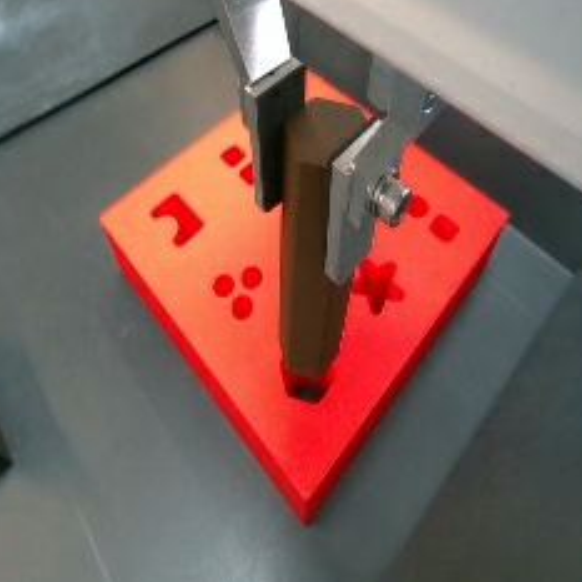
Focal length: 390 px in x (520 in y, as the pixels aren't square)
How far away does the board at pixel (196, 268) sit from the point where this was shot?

28.2 cm.

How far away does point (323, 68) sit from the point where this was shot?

45.4 cm.

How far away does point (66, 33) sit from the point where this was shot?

45.7 cm.

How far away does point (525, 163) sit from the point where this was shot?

33.6 cm.

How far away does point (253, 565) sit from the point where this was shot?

23.9 cm.

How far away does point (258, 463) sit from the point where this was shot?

26.8 cm.

